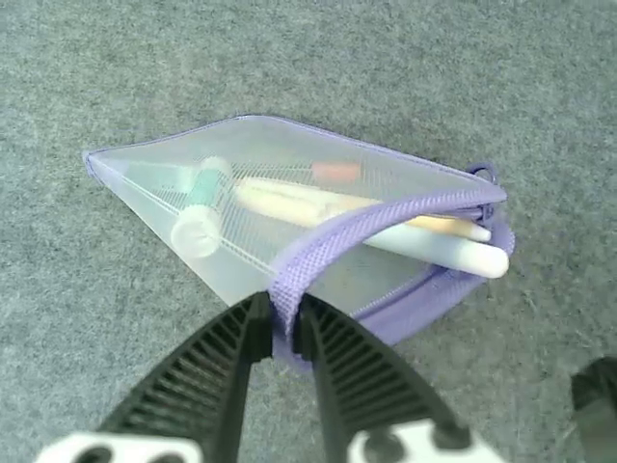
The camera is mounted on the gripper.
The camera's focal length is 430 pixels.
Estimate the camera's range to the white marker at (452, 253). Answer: about 15 centimetres
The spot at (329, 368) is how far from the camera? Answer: about 9 centimetres
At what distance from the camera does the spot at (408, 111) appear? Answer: about 34 centimetres
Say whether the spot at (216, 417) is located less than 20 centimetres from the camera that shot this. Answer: yes
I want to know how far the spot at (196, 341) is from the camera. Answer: about 10 centimetres
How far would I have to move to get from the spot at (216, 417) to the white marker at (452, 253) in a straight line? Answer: about 10 centimetres
